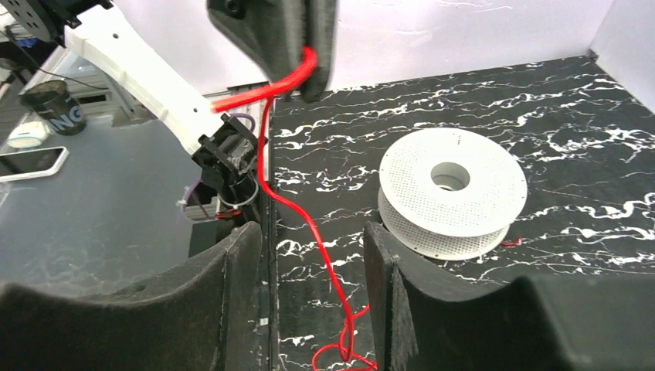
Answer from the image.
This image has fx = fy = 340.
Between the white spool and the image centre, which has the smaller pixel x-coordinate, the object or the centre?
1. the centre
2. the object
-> 1.
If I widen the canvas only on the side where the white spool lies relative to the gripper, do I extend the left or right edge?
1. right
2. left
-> 1.
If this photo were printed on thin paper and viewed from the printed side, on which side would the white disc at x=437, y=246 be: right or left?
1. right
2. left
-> 1.
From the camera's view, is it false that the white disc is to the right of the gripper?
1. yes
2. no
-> 2.
